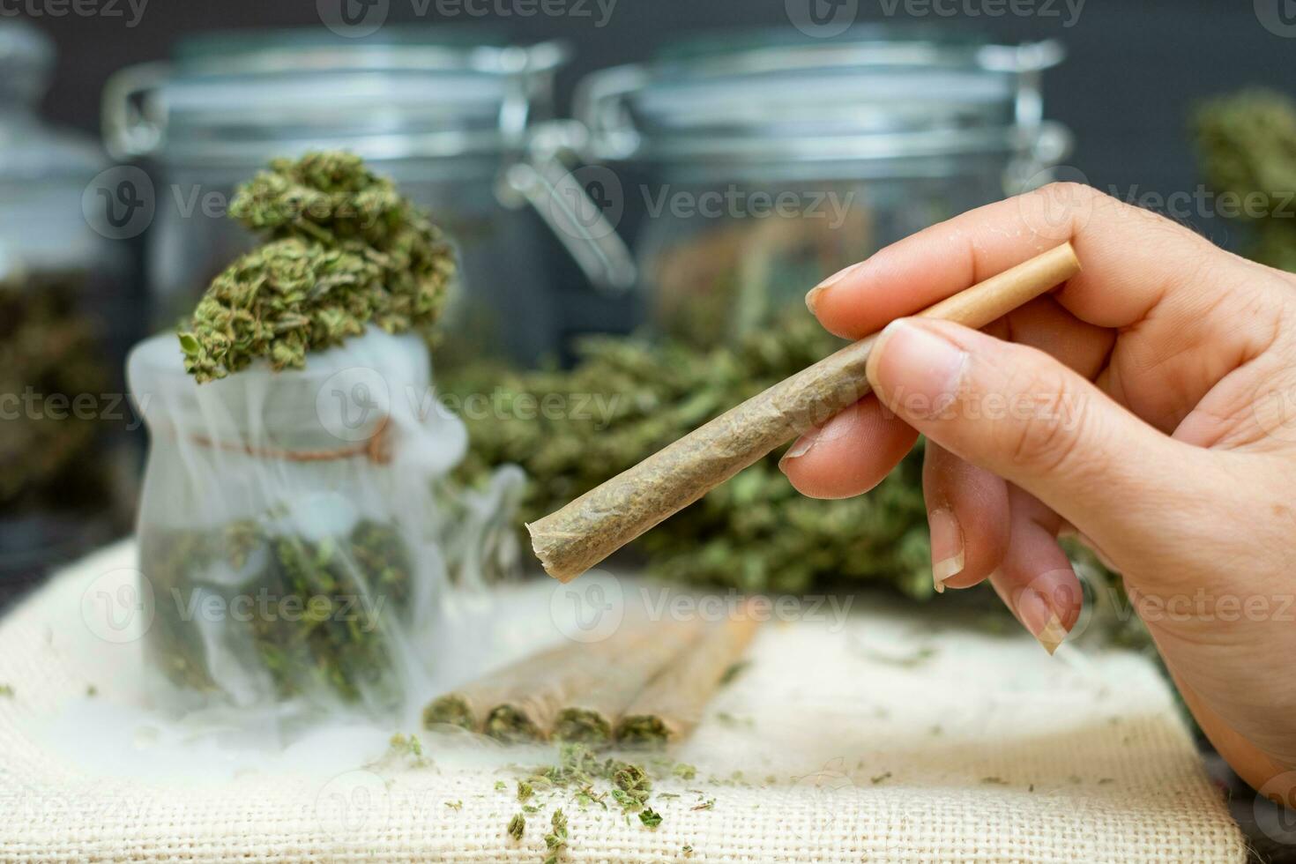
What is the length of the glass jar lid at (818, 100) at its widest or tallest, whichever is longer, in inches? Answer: It's 4.7 in long.
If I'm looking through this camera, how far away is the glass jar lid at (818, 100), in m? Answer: Looks like 0.444 m.
